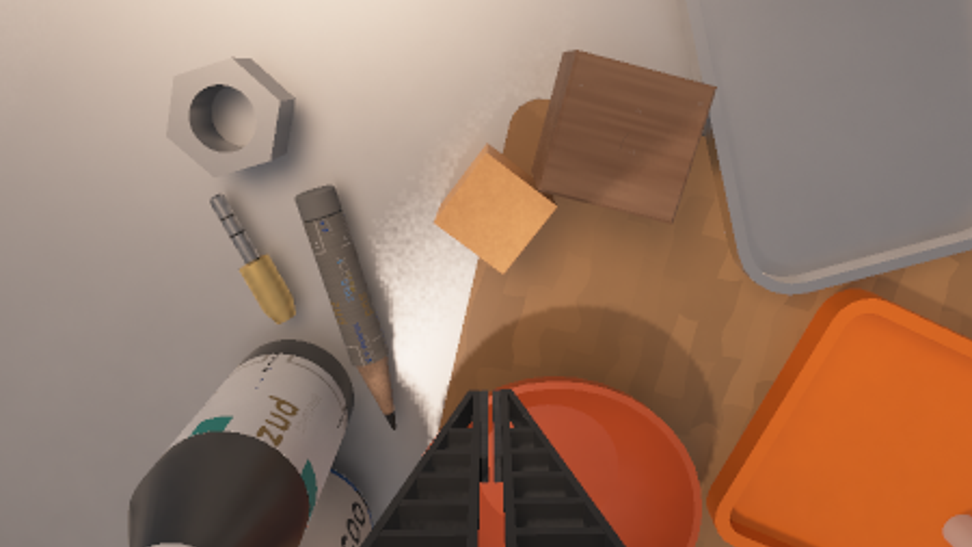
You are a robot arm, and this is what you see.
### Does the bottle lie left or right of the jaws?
Left.

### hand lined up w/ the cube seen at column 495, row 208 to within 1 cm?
No.

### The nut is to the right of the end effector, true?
No.

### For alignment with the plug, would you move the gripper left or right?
Left.

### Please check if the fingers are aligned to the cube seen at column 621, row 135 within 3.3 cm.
No.

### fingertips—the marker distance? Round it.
About 11 cm.

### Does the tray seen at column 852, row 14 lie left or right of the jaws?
Right.

